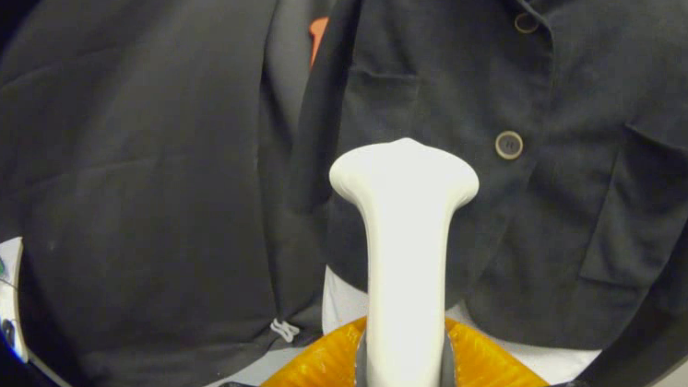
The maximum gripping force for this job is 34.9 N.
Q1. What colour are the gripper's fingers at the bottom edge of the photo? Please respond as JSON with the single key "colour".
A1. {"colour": "orange"}

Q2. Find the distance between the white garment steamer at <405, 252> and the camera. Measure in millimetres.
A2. 124 mm

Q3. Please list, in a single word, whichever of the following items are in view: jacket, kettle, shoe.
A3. Jacket

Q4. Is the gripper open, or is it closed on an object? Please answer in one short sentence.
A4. The gripper is closed on a white T-shaped object.

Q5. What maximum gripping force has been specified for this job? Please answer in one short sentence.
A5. The maximum gripping force is 34.9 N.

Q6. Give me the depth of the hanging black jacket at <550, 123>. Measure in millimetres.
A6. 174 mm

